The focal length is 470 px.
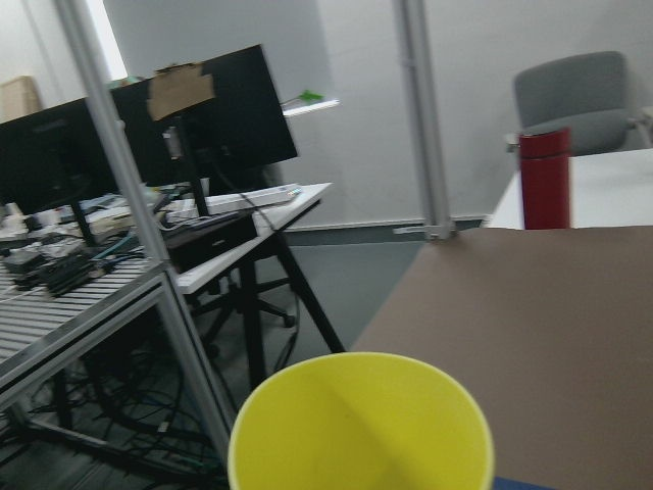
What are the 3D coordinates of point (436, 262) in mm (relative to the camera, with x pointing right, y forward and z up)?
(140, 603, -20)

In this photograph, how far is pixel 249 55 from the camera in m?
1.250

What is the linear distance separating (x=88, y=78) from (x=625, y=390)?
94.7 cm

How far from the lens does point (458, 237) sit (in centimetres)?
65.6

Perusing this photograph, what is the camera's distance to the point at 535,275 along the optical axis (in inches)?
20.33

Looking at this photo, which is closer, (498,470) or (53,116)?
(498,470)

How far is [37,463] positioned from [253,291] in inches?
39.18

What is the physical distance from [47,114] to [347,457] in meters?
1.662

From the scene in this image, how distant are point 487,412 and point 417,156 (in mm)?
359

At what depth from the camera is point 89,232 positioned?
1.555 metres

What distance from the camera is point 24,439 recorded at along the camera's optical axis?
170.9 centimetres

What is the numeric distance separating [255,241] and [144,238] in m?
0.308

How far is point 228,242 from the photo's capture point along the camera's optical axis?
117.1cm

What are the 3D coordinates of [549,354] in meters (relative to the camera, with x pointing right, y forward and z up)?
(0.188, 0.399, -0.091)

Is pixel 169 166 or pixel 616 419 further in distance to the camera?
pixel 169 166

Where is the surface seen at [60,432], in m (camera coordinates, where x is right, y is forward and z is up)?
(-0.917, 1.627, -0.640)

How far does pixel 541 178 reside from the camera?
1.990 feet

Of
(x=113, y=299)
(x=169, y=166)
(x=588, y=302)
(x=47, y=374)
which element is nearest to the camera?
(x=588, y=302)

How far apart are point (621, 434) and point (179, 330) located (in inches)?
34.79

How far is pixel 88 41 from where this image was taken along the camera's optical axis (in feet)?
2.911

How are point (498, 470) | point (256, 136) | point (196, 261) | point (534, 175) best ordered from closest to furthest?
point (498, 470) < point (534, 175) < point (196, 261) < point (256, 136)

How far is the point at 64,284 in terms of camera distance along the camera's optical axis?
0.973 metres

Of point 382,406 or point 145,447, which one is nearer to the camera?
point 382,406
